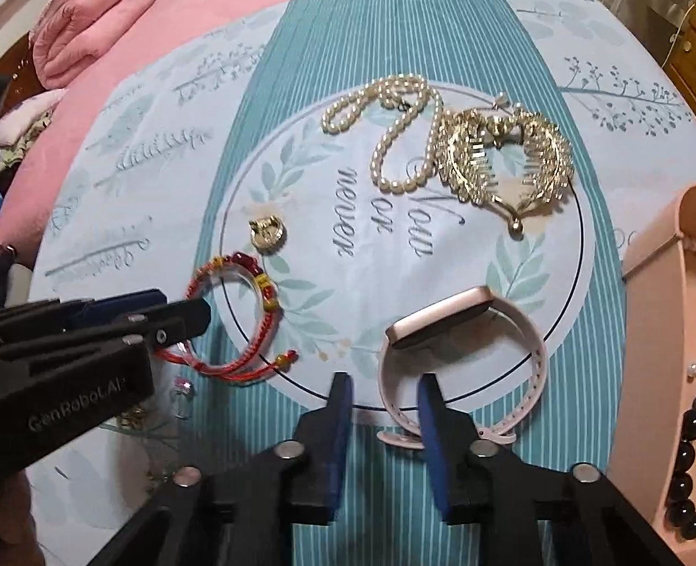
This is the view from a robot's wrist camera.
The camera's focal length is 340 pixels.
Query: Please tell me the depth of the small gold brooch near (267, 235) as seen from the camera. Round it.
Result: ~18 cm
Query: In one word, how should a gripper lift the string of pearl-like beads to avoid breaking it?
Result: Gently
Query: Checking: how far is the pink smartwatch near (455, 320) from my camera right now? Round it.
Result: ~13 cm
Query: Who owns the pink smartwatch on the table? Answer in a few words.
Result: Can't tell from the photo.
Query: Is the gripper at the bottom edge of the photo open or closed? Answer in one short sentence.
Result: The gripper is open.
